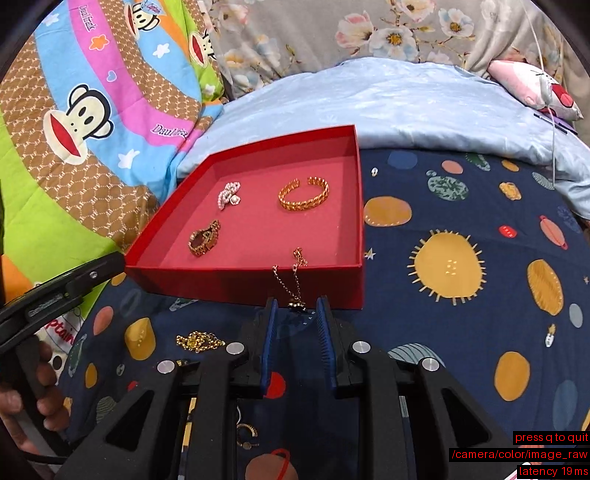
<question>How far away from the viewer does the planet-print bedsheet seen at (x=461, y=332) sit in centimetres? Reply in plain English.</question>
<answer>The z-distance from the camera to the planet-print bedsheet seen at (x=461, y=332) is 11.6cm.</answer>
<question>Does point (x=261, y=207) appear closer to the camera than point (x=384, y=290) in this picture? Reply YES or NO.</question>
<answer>NO</answer>
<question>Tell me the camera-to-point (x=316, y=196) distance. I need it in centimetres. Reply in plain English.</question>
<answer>Point (x=316, y=196) is at a depth of 24.2cm.</answer>
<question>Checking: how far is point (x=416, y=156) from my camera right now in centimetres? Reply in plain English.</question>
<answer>The distance between the lens and point (x=416, y=156) is 26.6cm.</answer>
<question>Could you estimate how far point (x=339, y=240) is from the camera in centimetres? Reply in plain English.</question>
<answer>Point (x=339, y=240) sits 20.2cm from the camera.</answer>
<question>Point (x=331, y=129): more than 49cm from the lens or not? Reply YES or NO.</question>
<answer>NO</answer>
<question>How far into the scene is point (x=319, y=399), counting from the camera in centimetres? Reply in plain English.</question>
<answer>Point (x=319, y=399) appears at a camera distance of 11.9cm.</answer>
